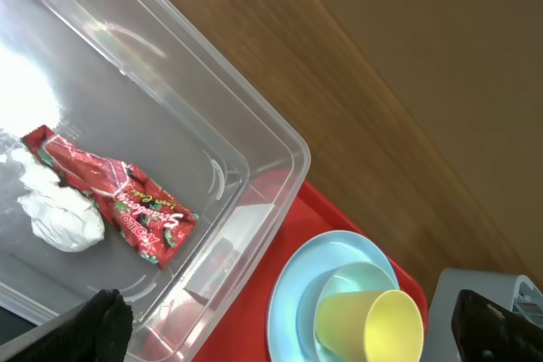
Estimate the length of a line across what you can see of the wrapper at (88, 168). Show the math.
Actual span ~ 13.6 cm
Endpoints: (38, 127), (181, 246)
Span in pixels = sqrt((181 - 38)**2 + (246 - 127)**2) = 186 px
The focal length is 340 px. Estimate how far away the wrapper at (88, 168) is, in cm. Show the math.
Distance = focal length * actual span / span in pixels = 340 * 13.6 / 186 = 24.9 cm
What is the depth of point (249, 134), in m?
0.290
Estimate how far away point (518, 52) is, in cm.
38.9
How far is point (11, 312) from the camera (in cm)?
22.9
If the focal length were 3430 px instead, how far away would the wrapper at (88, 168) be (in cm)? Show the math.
Distance = focal length * actual span / span in pixels = 3430 * 13.6 / 186 = 250.8 cm
